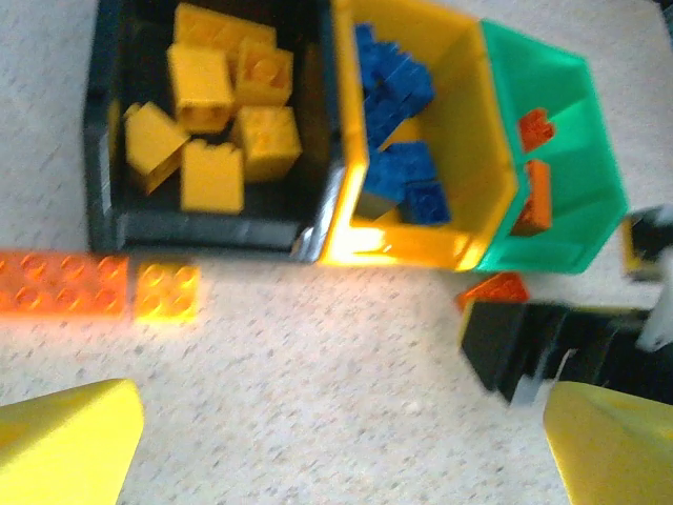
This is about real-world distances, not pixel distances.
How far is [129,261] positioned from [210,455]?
0.380 feet

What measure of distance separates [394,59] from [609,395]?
26.7 cm

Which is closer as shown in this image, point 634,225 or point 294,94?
point 634,225

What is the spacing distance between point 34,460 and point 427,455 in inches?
10.16

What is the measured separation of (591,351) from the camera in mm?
213

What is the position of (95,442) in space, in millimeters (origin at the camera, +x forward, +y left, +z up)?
(78, 46, -36)

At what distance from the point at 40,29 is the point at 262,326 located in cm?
22.4

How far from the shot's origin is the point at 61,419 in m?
0.07

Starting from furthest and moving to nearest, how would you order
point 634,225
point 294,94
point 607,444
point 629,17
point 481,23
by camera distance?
point 629,17 > point 481,23 > point 294,94 > point 634,225 > point 607,444

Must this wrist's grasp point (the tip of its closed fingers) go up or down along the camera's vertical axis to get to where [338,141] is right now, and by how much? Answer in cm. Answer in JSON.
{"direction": "up", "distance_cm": 9.2}

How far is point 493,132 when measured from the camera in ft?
0.89

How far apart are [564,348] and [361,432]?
5.13 inches

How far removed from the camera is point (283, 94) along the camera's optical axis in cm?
25.3

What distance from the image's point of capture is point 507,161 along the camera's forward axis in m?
0.27

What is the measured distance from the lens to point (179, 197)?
0.820 feet

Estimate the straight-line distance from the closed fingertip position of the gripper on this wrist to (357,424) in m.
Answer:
0.18

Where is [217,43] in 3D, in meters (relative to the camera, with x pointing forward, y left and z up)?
(0.261, 0.077, 0.134)

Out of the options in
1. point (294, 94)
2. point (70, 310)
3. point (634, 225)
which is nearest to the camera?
point (70, 310)

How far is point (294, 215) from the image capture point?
10.14 inches

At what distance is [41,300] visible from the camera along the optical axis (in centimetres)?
19.1

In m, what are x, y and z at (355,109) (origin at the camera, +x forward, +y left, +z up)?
(0.225, -0.011, 0.078)

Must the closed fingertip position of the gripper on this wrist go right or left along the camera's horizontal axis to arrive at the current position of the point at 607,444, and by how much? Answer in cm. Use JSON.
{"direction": "right", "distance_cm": 4.8}

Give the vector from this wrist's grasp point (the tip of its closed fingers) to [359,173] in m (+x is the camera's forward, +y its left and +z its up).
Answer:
(0.124, -0.011, 0.076)

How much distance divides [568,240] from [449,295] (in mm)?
122

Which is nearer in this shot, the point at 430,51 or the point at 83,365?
the point at 83,365

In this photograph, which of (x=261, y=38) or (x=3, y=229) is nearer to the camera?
(x=3, y=229)

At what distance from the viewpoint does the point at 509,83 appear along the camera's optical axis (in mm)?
358
